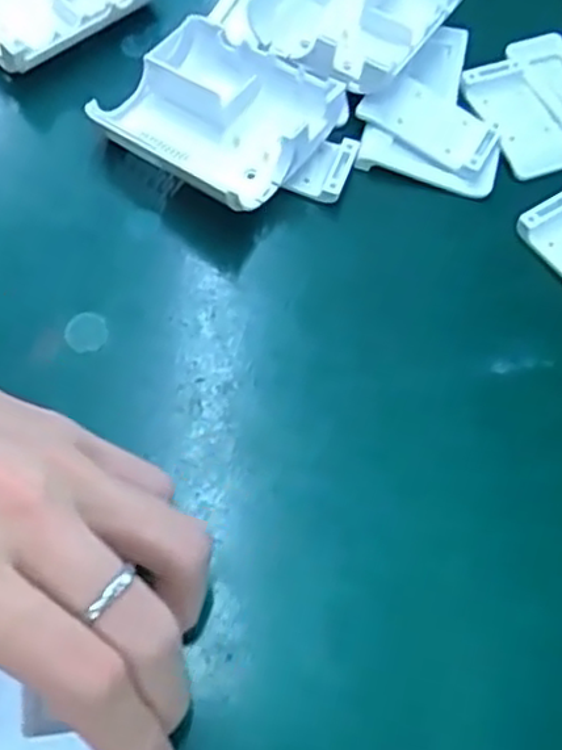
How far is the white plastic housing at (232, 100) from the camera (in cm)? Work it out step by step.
Opposite edges: (86, 112), (347, 102)
True span ≈ 10.4 cm
Apparent span = √((347 - 86)² + (112 - 102)²) = 261 px
Focal length ≈ 810 px
Depth = focal length · true span / apparent span = 810 · 10.4 / 261 = 32.3 cm
